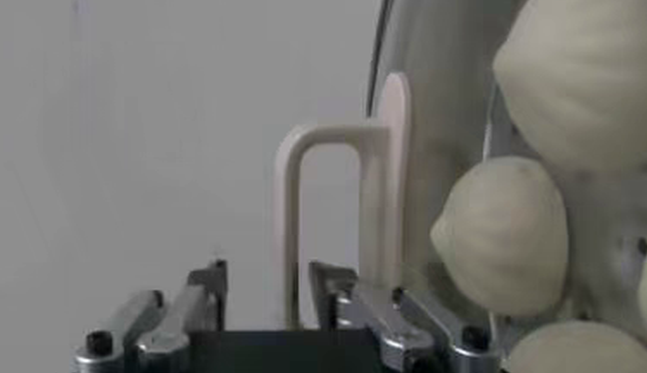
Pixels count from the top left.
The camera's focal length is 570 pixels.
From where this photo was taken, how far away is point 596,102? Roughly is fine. around 197 millimetres
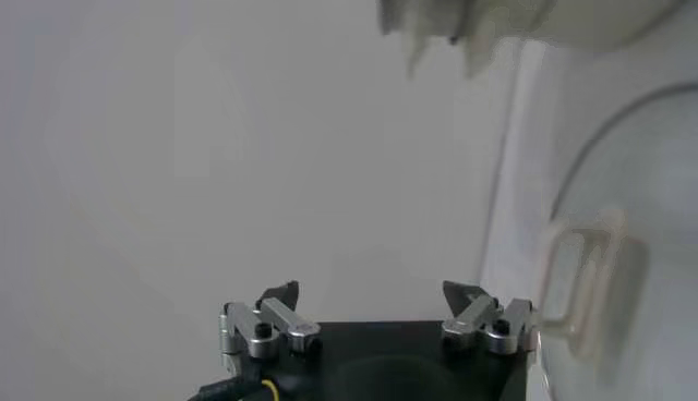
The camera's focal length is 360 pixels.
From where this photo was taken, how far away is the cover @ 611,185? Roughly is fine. around 303 millimetres
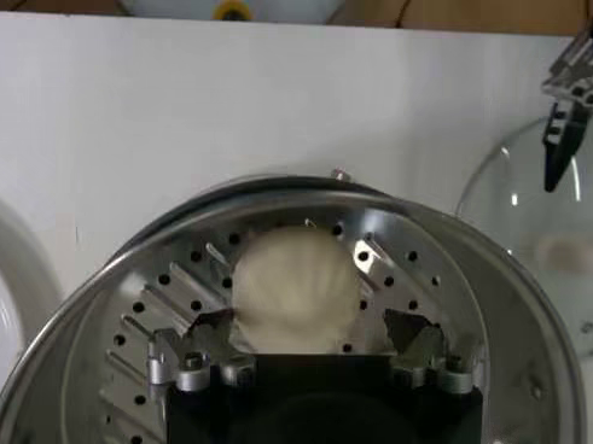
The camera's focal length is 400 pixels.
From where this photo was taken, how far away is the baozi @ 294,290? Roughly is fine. around 205 millimetres
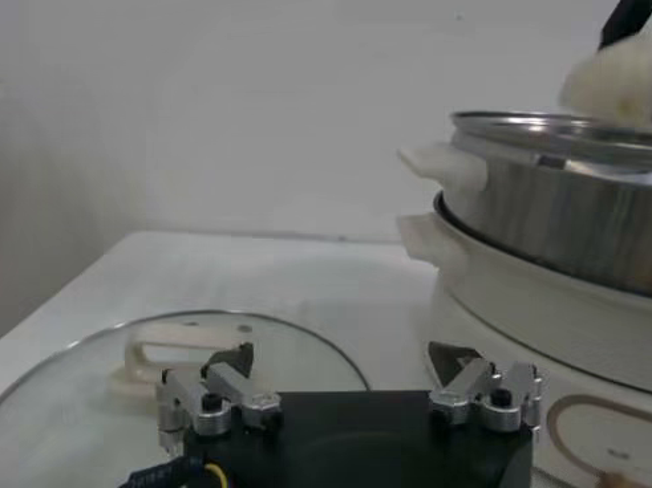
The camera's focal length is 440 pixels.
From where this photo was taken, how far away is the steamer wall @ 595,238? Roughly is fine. around 226 millimetres
